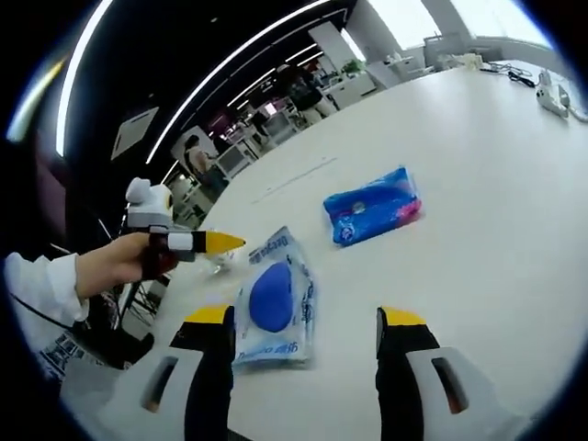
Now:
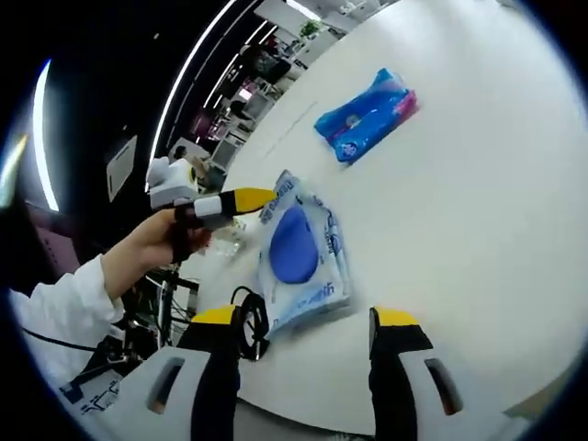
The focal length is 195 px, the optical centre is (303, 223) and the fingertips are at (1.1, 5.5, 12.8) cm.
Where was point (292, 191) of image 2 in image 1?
[285, 248]
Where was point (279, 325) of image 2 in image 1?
[244, 360]
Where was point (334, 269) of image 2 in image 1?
[302, 333]
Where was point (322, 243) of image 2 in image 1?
[298, 306]
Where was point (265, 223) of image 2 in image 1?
[253, 264]
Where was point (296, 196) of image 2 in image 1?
[287, 254]
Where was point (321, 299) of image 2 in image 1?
[285, 353]
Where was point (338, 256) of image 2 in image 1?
[308, 324]
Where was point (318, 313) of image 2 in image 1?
[280, 363]
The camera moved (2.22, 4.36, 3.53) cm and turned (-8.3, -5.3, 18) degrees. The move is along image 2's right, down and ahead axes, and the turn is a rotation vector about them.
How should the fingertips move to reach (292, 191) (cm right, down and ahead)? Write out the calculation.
Match in image 1: (285, 248)
Lens distortion: small
Corrected for the turn = (285, 248) rotated by (8.3, 5.3, -18) degrees = (307, 222)
Shift in y = 222 - 191 = 31 px
Pixels from centre = 222 - 223 = -1 px
Depth = (focal length * move down - pixels from centre * move ahead) / shift = (195 * 4.36 - (-1) * 3.53) / 31 = (850.2 - (-3.53)) / 31 = 853.73 / 31 = 27.5 cm
Right of the camera = (x - centre x) * depth / focal length = (292 - 303) * 27.5 / 195 = -1.6 cm
Down from the camera = (y - centre y) * depth / focal length = (191 - 223) * 27.5 / 195 = -4.5 cm
From the fingertips = (right, down, depth) - fingertips = (-1.6, -4.5, 27.5) - (1.1, 5.5, 12.8) = (-2.7, -10.0, 14.7) cm
Is that point where the fingertips would close? no
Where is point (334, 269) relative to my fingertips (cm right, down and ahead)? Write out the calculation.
Match in image 1: (302, 333)
Lens distortion: too large to triangulate
Estimated depth ≈ 16.6 cm
Right of the camera ≈ 2.8 cm
Down from the camera ≈ 4.0 cm
From the fingertips = (right, down, depth) - fingertips = (2.8, 4.0, 16.6) - (1.1, 5.5, 12.8) = (1.7, -1.5, 3.8) cm
Is that point where the fingertips would close? no
